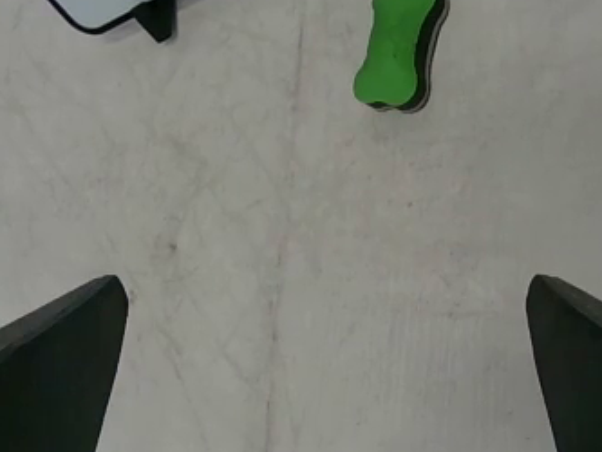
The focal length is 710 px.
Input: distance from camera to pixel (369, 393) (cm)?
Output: 37.3
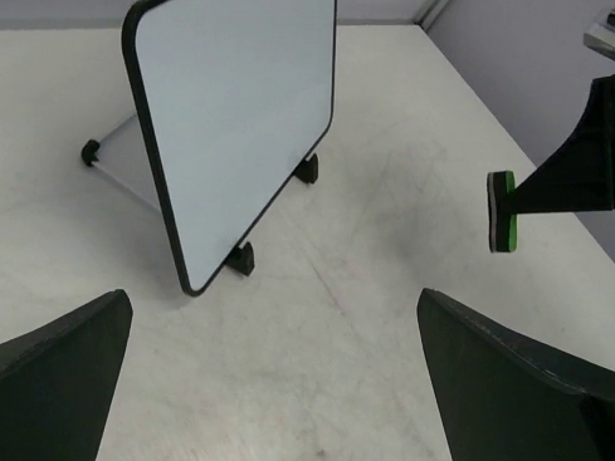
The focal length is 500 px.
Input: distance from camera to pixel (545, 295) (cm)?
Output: 63.2
